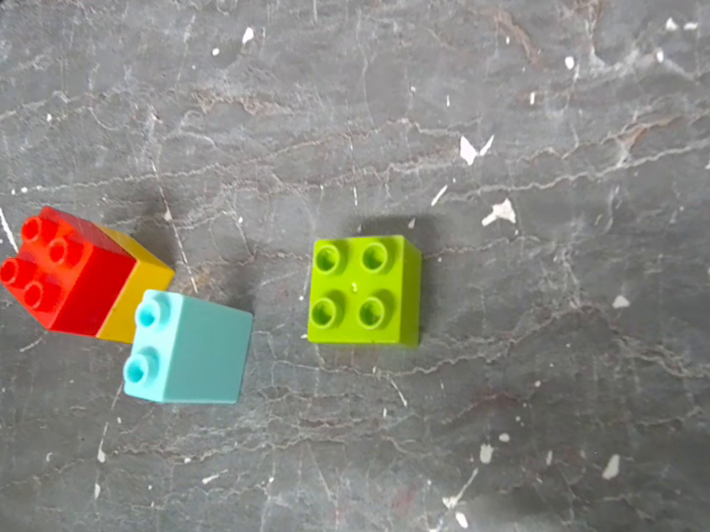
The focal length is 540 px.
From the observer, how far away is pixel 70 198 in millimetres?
262

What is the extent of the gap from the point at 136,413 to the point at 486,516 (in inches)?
5.56

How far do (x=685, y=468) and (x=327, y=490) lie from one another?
11.1 centimetres

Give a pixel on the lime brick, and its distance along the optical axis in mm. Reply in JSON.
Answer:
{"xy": [365, 290], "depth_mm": 167}

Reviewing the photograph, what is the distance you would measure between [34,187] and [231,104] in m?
0.11

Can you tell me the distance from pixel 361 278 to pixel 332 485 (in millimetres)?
67

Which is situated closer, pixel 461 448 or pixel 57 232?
pixel 461 448

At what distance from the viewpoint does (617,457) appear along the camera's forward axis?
14.5 cm

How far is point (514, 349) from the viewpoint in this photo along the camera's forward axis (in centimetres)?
16.4

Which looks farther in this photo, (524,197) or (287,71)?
(287,71)

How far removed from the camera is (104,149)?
0.26 meters

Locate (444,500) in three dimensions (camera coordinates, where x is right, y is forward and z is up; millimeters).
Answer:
(29, 163, -69)

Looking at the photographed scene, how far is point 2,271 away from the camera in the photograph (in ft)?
0.68

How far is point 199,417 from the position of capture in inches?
8.20

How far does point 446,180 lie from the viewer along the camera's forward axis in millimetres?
187

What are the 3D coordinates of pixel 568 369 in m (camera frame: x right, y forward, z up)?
(0.065, 0.156, -0.030)

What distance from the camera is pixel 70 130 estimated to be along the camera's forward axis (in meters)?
0.27

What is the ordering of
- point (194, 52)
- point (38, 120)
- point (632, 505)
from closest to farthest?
point (632, 505) → point (194, 52) → point (38, 120)
